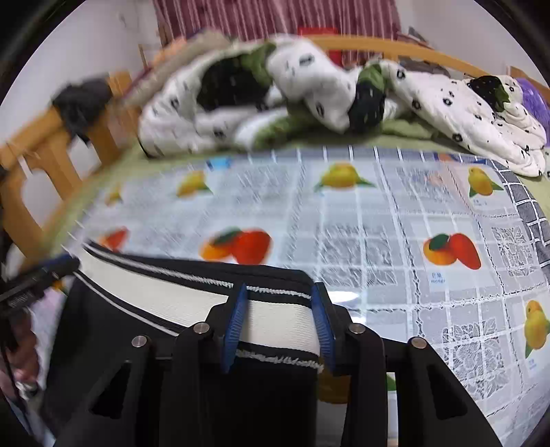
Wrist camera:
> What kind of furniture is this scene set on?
A bed with a wooden frame
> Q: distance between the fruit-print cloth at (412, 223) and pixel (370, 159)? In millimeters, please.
about 139 millimeters
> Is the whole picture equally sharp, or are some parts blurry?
Some parts are blurry
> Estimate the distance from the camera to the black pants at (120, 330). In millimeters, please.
about 129 millimeters
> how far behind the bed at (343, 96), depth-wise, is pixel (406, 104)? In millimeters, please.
about 67 millimeters
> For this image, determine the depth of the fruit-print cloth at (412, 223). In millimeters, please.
about 206 millimeters
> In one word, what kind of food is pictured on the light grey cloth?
Fruit
